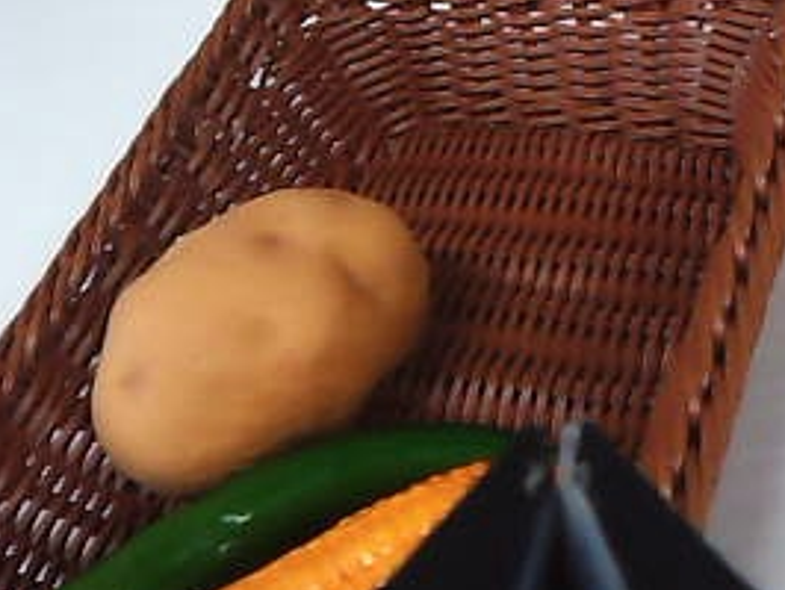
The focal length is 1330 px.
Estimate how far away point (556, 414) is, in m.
0.365
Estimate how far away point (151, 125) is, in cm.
40.5
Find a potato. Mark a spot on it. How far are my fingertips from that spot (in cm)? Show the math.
Where the fingertips would meet: pixel (571, 521), depth ≈ 12.3 cm
Potato: pixel (252, 340), depth ≈ 33.0 cm
Ahead = object depth - fingertip depth = 33.0 - 12.3 = 20.7 cm
Right of the fingertips ≈ -7.7 cm
Down from the fingertips ≈ 0.5 cm
Straight-line distance = sqrt(ahead^2 + right^2 + down^2) = sqrt(20.7^2 + (-7.7)^2 + 0.5^2) = 22.1 cm
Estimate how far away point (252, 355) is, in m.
0.329
